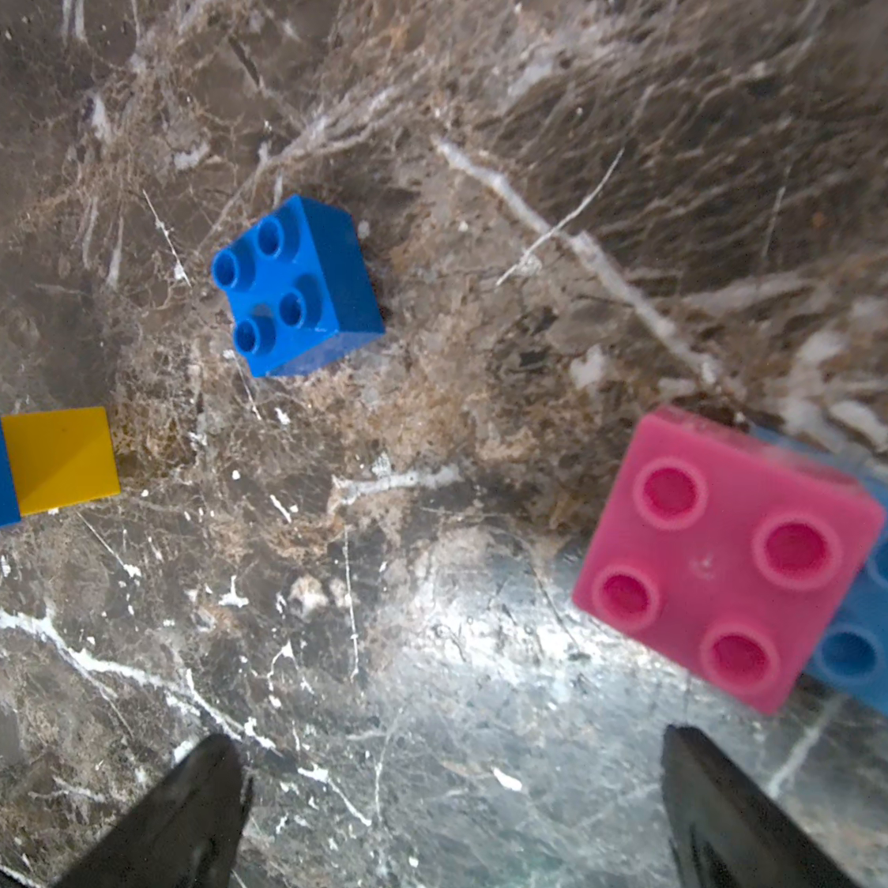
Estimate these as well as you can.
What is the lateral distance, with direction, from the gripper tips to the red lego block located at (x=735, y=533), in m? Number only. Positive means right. +0.039
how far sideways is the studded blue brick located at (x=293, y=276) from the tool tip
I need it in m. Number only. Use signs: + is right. -0.039
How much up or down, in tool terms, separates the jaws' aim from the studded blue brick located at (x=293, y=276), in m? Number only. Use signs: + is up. +0.067
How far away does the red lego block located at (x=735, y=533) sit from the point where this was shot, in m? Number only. 0.073
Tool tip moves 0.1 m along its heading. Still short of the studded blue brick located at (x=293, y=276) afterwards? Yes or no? No.
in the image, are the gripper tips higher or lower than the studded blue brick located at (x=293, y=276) Lower.
